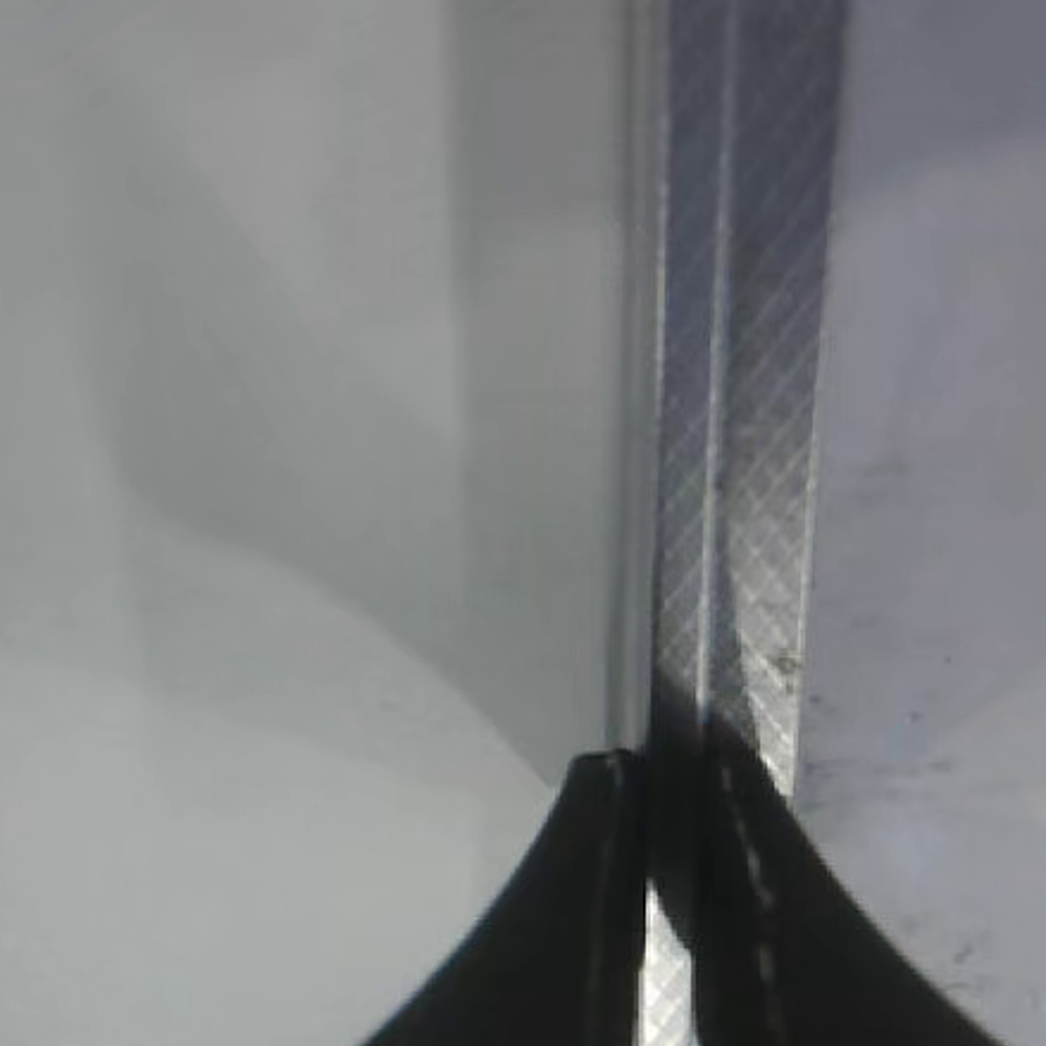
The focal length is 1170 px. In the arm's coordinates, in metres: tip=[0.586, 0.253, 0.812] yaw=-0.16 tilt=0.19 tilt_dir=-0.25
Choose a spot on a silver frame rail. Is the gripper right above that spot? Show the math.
Silver frame rail: pixel (732, 360)
Spot straight below the gripper: (652, 814)
Error right in the picture ≈ 0.007 m
Error up in the picture ≈ 0.051 m
Picture right, in the arm's axes = (cos(yaw), sin(yaw)) = (cos(-0.16), sin(-0.16)) = (0.987, -0.159)
Picture up, in the arm's axes = (-sin(yaw), cos(yaw)) = (0.159, 0.987)
Move = error right × picture right + error up × picture up = 0.007 × (0.987, -0.159) + 0.051 × (0.159, 0.987) = (0.015, 0.049) m
Goal = tip + move = (0.586, 0.253) + (0.015, 0.049) = (0.601, 0.302) m
Distance to move = √(0.015² + 0.049²) = 0.051 m
Lined up (within 0.02 m)? 0.051 ≥ 0.02, so no
